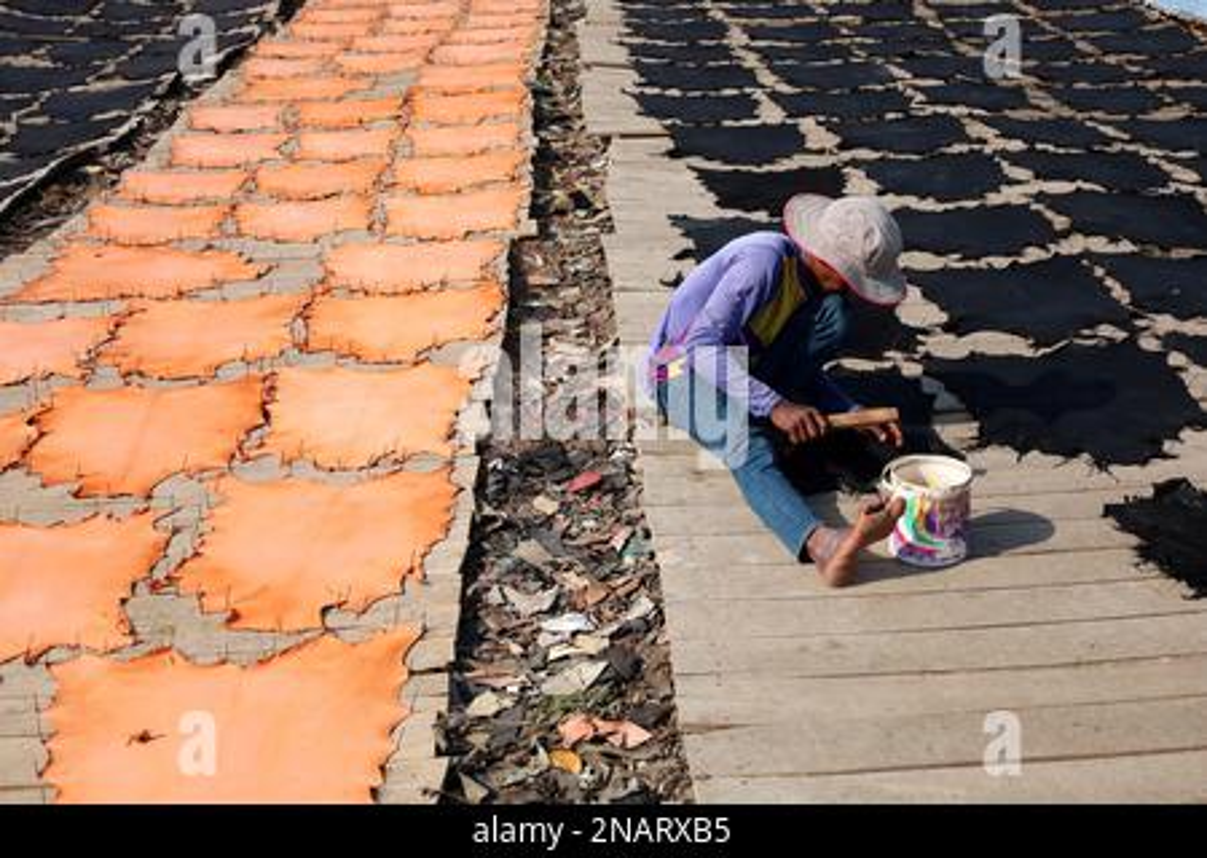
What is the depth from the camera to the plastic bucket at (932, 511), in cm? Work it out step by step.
Edges: (927, 454), (927, 567)
Real size across the line of sight ≈ 32.4 cm
Size in pixels = 567 − 454 = 113 px
Focal length ≈ 1190 px
Distance from the camera = focal length × real size / size in pixels = 1190 × 32.4 / 113 = 341.2 cm
